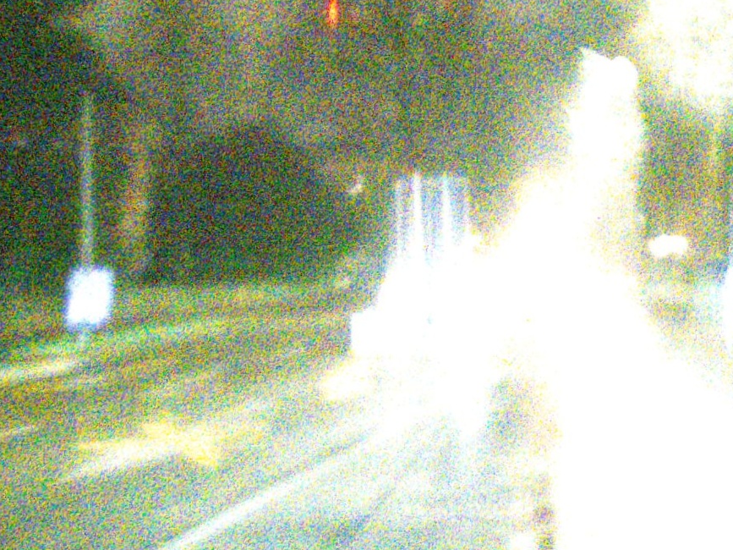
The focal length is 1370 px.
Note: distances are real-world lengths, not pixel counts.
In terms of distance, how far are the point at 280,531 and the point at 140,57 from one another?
1908 inches

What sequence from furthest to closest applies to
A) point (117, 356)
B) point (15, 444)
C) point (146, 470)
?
1. point (117, 356)
2. point (15, 444)
3. point (146, 470)

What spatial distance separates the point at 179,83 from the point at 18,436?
4391cm

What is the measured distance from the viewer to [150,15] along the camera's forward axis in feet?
178

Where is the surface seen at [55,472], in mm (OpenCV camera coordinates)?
(-2226, 1359, 10278)

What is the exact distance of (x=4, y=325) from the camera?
91.2ft

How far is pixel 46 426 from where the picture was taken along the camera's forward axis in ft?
43.2

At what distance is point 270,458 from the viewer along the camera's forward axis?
37.4 ft

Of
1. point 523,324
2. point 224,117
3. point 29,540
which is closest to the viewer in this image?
point 29,540

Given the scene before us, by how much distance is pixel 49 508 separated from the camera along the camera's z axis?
352 inches

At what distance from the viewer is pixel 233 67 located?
182 ft

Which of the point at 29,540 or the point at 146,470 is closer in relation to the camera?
the point at 29,540

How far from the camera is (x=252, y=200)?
57600 mm

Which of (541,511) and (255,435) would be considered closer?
(541,511)

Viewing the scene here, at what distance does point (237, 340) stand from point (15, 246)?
6073 millimetres

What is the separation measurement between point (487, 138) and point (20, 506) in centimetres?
1704

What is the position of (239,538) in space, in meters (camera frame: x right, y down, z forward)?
(-0.73, 1.46, 8.11)

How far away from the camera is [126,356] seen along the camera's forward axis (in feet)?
77.0

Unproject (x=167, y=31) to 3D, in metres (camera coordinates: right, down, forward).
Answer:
(-7.78, -9.19, 55.42)

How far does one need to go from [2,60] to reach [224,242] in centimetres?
2716

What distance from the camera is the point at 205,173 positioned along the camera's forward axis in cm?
5985

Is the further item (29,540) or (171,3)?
(171,3)

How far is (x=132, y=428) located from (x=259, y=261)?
44.6 metres
